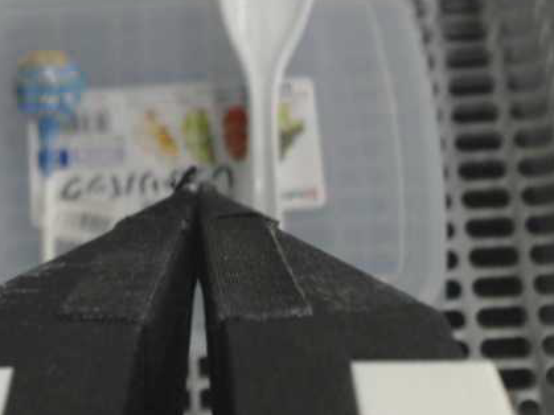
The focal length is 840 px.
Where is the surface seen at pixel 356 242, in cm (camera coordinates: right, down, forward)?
(3.1, 1.4, 33.4)

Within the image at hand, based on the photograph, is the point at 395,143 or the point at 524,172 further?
the point at 524,172

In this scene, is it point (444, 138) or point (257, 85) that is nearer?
point (257, 85)

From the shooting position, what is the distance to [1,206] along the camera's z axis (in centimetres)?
32.0

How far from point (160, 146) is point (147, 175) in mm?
13

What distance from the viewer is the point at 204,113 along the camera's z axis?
13.19 inches

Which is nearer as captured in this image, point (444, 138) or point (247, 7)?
point (247, 7)

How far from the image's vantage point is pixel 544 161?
0.420 m

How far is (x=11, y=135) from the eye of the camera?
1.068ft

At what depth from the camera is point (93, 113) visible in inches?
12.99

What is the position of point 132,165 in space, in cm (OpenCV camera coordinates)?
(-5.6, -1.6, 32.7)

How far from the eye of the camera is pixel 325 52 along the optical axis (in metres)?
0.347

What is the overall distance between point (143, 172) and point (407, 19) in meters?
0.127

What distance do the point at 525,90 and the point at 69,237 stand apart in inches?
9.51

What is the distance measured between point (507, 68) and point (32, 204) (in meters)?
0.246

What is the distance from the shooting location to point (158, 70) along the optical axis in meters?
0.338

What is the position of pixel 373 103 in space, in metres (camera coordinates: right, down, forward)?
(0.039, -0.042, 0.344)

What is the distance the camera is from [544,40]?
1.351ft

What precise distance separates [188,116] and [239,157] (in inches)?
1.05

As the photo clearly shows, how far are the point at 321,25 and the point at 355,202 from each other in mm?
76

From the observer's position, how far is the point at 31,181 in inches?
12.65
